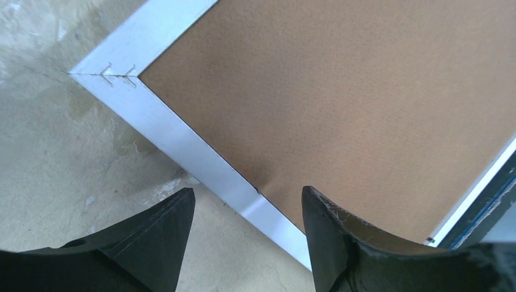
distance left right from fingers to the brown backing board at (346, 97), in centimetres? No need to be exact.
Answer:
7 cm to the right
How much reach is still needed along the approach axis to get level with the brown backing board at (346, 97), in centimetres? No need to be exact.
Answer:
6 cm
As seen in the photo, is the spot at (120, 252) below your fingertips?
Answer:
yes
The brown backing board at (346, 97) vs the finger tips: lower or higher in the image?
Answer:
higher
